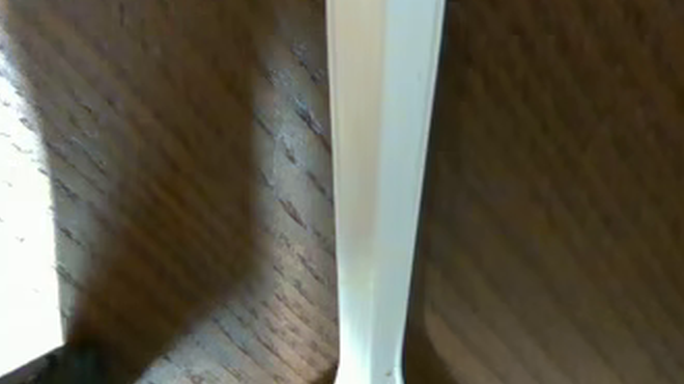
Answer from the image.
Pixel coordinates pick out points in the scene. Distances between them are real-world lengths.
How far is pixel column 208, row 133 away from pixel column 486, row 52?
My estimate is 1.3 inches.
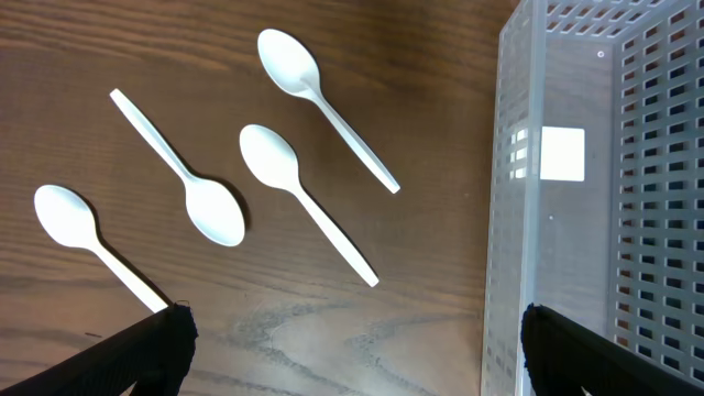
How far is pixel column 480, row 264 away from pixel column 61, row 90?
My estimate is 14.9 inches.
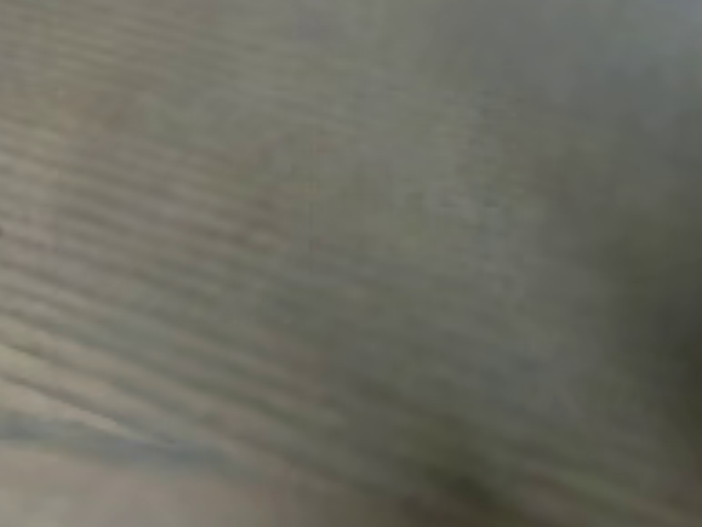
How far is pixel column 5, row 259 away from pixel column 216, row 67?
My estimate is 2.9 inches.
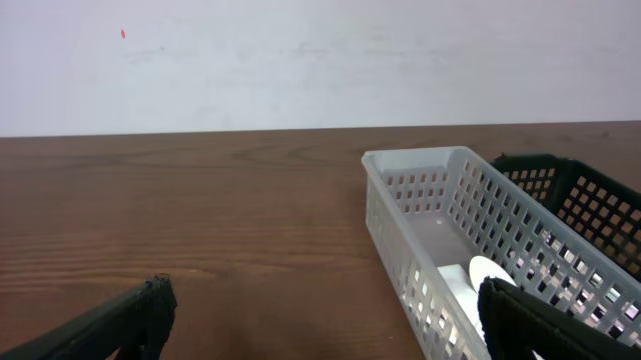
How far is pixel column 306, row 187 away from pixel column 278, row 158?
My estimate is 3.7 inches.
